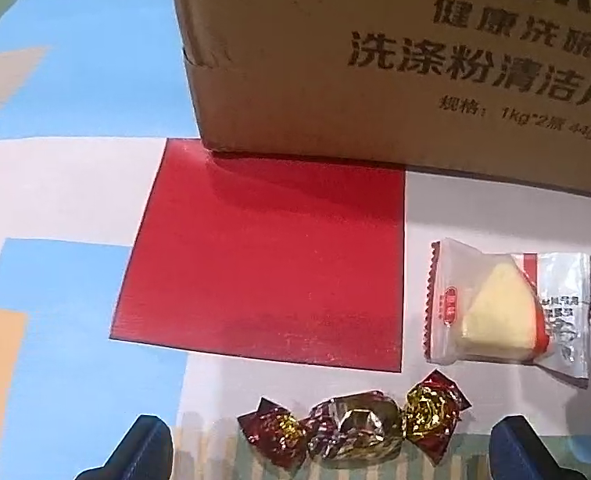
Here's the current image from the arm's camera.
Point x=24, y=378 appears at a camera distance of 0.143 m.
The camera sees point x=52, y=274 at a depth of 0.162 m.
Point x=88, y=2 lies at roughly 0.262 m from the camera.
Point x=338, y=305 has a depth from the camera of 0.154 m.
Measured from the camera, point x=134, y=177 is 0.183 m away.
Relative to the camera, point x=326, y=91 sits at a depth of 0.149 m.
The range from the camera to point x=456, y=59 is 0.130 m.
